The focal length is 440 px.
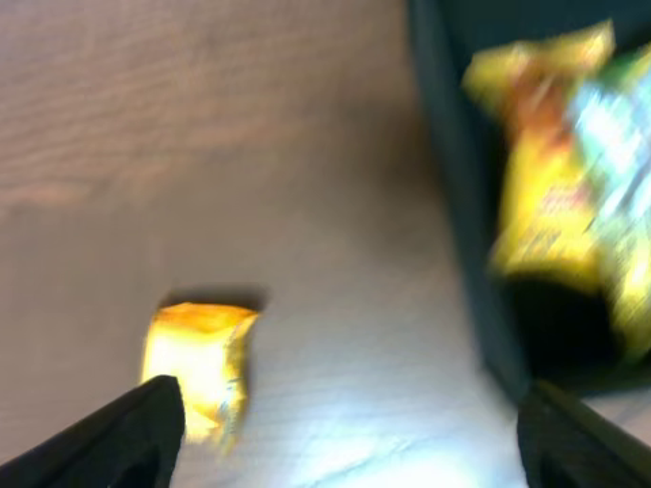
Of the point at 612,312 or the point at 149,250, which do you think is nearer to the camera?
the point at 612,312

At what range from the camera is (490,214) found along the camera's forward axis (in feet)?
0.744

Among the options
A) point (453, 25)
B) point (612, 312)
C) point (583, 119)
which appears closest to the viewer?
point (583, 119)

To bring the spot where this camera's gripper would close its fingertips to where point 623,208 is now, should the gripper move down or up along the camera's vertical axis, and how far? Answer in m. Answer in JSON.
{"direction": "up", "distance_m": 0.049}

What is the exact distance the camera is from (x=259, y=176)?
259mm

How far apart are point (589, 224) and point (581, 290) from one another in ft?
0.156

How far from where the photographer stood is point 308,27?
0.261 m

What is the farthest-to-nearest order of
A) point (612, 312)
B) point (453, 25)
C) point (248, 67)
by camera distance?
point (248, 67)
point (453, 25)
point (612, 312)

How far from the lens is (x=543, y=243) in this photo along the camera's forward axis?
193 mm

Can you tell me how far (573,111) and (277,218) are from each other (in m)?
0.158

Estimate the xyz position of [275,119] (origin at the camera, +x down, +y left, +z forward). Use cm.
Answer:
(-7.3, 2.9, 26.0)

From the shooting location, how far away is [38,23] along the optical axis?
30.5 cm

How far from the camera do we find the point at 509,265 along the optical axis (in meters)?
0.209

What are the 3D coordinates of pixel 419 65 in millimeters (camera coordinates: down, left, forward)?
(-100, -53, 244)

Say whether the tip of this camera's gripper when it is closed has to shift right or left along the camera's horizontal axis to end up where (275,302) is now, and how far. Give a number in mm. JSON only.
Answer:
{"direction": "left", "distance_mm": 32}

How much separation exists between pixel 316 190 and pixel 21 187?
198 mm

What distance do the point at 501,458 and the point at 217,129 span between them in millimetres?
240

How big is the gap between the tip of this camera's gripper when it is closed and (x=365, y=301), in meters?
0.145

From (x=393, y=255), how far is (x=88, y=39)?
244 millimetres

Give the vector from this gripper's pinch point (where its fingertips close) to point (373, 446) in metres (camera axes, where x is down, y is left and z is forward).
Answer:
(0.073, -0.021, 0.136)

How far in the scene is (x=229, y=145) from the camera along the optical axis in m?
0.265

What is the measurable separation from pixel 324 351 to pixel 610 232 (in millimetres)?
150

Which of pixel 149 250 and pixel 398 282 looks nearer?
pixel 398 282

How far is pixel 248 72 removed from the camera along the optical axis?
26.7cm

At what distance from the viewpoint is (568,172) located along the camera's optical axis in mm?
186

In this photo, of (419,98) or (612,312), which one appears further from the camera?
(419,98)

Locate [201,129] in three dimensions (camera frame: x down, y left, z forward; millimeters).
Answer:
(-69, 75, 270)
